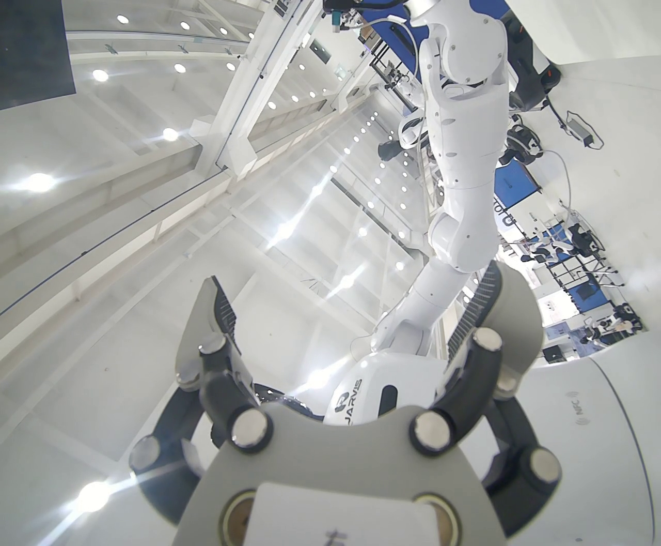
Query: Give me the depth of the point at (x=140, y=400).
Result: 8.5 feet.
Query: Find the distance between the point at (x=197, y=259) and the camera.
Result: About 11.8 feet.
Query: Give me the depth of the point at (x=329, y=233).
Result: I'd estimate 16.6 feet.
Query: Does the point at (x=250, y=247) fall at a range of less than 5 feet from the camera?
Result: no
Query: The point at (x=273, y=377) and the point at (x=333, y=285): which one is nearer to the camera?
Result: The point at (x=273, y=377) is closest.
